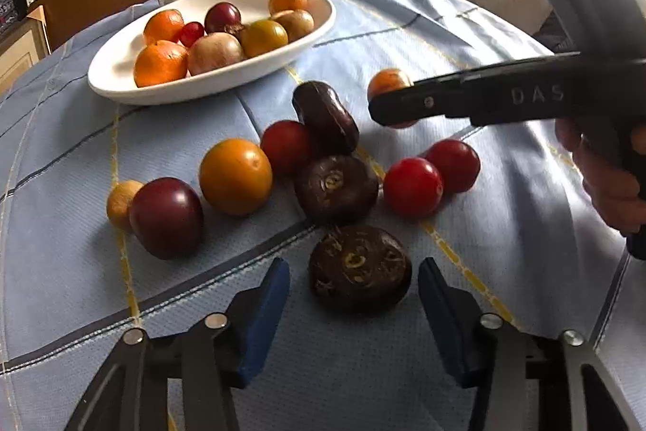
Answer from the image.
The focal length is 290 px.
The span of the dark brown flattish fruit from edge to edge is 0.043 meters.
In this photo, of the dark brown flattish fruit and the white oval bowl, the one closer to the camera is the dark brown flattish fruit.
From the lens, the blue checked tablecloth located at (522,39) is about 0.329 meters away.
